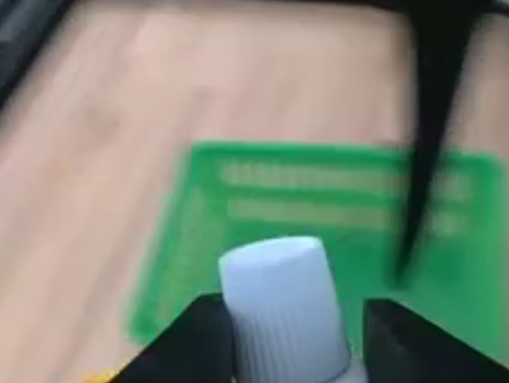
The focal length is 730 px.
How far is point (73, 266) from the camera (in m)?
0.401
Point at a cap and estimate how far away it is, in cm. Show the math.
Position in the image: (280, 294)
Edges: (234, 323), (336, 306)
Size in pixels = √((336 - 234)² + (323 - 306)²) = 103 px
Real size ≈ 1.4 cm
Distance from the camera = focal length · real size / size in pixels = 730 · 1.4 / 103 = 9.9 cm
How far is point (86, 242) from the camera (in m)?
0.411
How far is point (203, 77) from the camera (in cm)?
47.7
